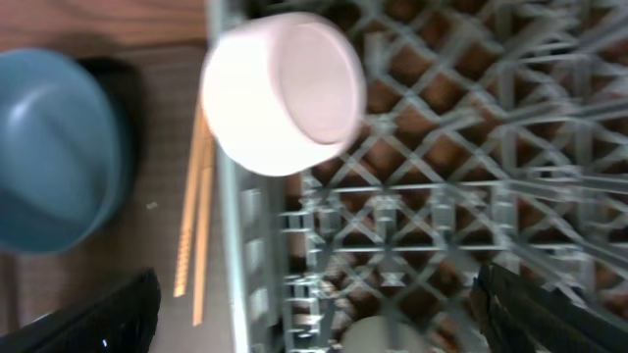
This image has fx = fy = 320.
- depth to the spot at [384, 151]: 29.2 cm
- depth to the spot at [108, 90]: 34.7 cm
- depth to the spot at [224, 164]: 22.1 cm
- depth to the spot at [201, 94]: 33.0 cm
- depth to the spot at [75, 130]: 35.3 cm
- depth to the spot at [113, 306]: 7.1 cm
